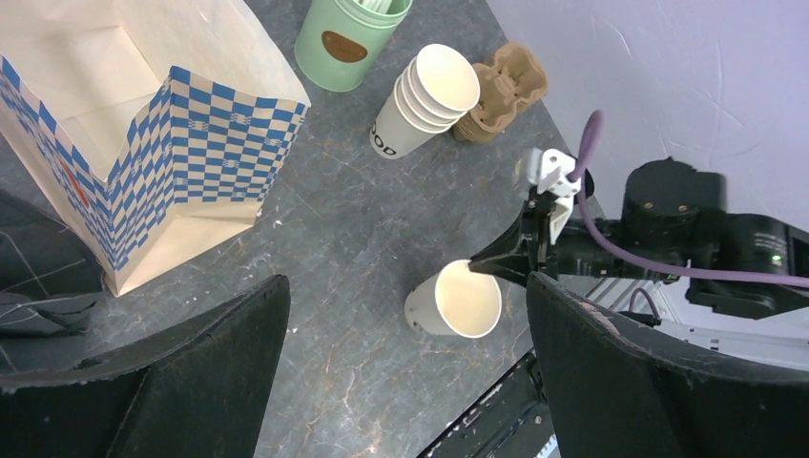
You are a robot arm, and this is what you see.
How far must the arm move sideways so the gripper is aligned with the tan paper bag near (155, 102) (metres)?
left 0.130 m

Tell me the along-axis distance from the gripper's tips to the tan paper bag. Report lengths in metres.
0.106 m

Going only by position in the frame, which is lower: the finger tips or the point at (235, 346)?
the point at (235, 346)

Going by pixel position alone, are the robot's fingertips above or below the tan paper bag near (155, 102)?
below

